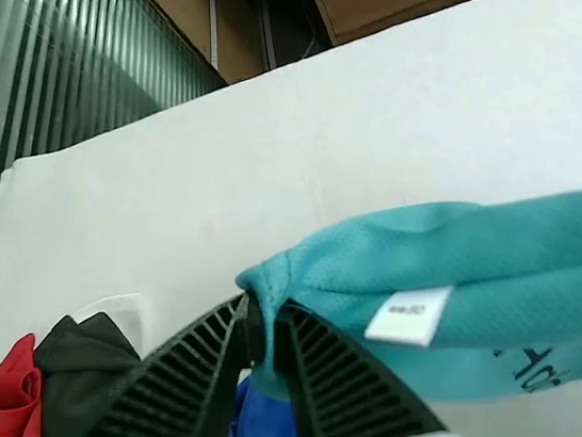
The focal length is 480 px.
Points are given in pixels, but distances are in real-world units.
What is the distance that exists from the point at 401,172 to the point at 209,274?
0.197 metres

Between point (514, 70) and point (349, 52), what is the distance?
0.159 meters

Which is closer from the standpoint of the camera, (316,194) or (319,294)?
(319,294)

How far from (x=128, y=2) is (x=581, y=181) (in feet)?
3.634

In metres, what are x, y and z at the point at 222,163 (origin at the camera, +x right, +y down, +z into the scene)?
(-0.071, -0.056, 0.498)

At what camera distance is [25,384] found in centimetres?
35.3

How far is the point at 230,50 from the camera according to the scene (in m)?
1.496

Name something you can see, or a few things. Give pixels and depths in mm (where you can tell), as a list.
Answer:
- black shirt [85,351]: 373 mm
- teal shirt [464,266]

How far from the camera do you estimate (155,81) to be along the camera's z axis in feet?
3.813

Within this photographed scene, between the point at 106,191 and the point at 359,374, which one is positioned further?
the point at 106,191

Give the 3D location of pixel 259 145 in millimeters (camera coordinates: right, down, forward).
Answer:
(-32, -74, 489)

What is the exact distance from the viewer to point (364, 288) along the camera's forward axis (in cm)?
14.8

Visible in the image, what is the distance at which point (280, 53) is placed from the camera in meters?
1.670

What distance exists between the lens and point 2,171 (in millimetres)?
712

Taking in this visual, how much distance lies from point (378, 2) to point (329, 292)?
141.4 cm

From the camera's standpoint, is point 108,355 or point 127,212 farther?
point 127,212

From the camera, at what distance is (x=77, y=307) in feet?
1.612

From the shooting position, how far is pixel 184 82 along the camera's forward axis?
1277 millimetres
